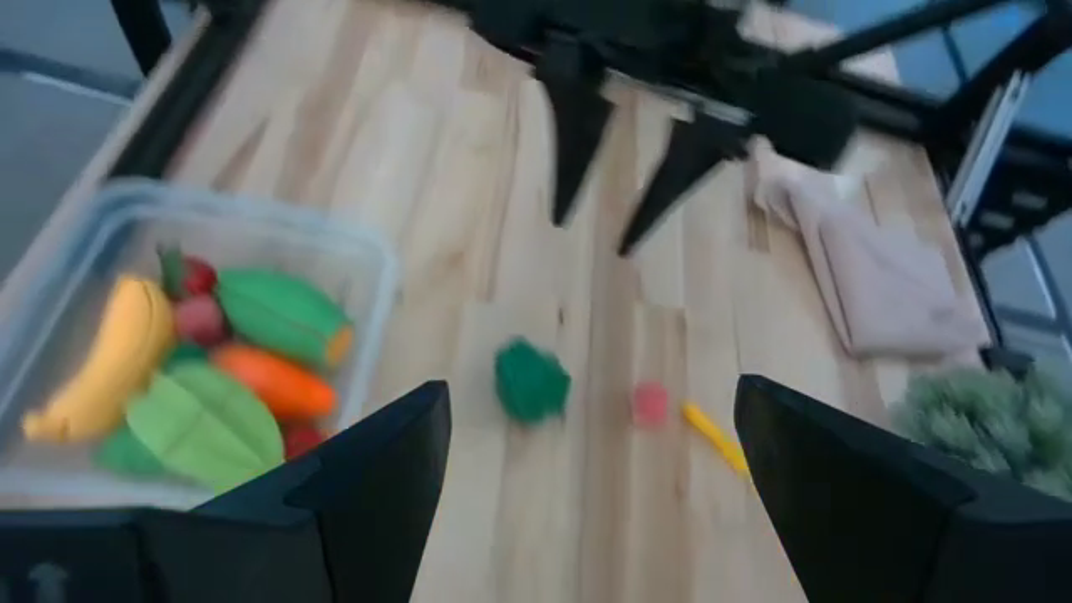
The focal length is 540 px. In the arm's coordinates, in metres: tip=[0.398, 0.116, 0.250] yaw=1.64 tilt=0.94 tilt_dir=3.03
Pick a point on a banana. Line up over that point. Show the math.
Banana: at (79, 417)
Spot straight below the gripper: (462, 568)
Offset right in the image ≈ -0.202 m
Offset up in the image ≈ 0.057 m
Image right, in the arm's axes = (cos(yaw), sin(yaw)) = (cos(1.64), sin(1.64)) = (-0.069, 0.998)
Image up, in the arm's axes = (-sin(yaw), cos(yaw)) = (-0.998, -0.069)
Move = offset right · image right + offset up · image up = -0.202 · (-0.069, 0.998) + 0.057 · (-0.998, -0.069) = (-0.043, -0.206) m
Goal = tip + move = (0.398, 0.116) + (-0.043, -0.206) = (0.355, -0.090) m
Distance to move = √((-0.043)² + (-0.206)²) = 0.210 m
Lined up to begin with (within 0.02 m)? 0.210 ≥ 0.02, so no
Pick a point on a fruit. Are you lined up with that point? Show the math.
Fruit: at (292, 391)
Spot straight below the gripper: (462, 568)
Offset right in the image ≈ -0.106 m
Offset up in the image ≈ 0.084 m
Image right, in the arm's axes = (cos(yaw), sin(yaw)) = (cos(1.64), sin(1.64)) = (-0.069, 0.998)
Image up, in the arm's axes = (-sin(yaw), cos(yaw)) = (-0.998, -0.069)
Move = offset right · image right + offset up · image up = -0.106 · (-0.069, 0.998) + 0.084 · (-0.998, -0.069) = (-0.077, -0.112) m
Goal = tip + move = (0.398, 0.116) + (-0.077, -0.112) = (0.321, 0.004) m
Distance to move = √((-0.077)² + (-0.112)²) = 0.136 m
Lined up (within 0.02 m)? 0.136 ≥ 0.02, so no
